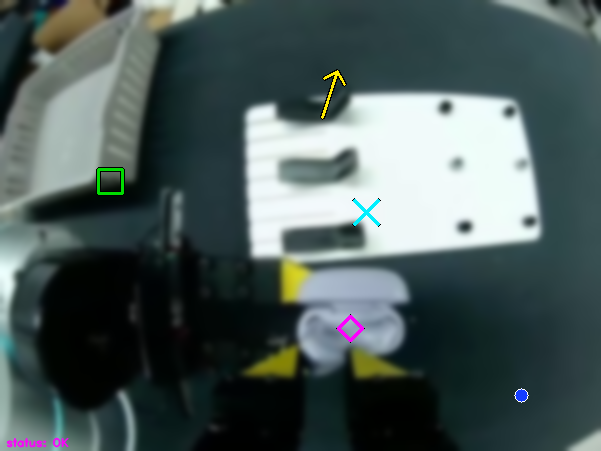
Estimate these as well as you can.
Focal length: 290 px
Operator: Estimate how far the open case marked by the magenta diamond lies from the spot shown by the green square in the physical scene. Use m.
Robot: 0.289 m
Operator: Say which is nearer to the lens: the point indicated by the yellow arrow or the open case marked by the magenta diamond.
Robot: the open case marked by the magenta diamond
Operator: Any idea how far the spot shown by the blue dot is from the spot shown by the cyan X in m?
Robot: 0.296 m
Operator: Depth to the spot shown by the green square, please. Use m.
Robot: 0.264 m
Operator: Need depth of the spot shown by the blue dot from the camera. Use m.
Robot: 0.220 m
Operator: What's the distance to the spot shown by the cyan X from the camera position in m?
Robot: 0.254 m
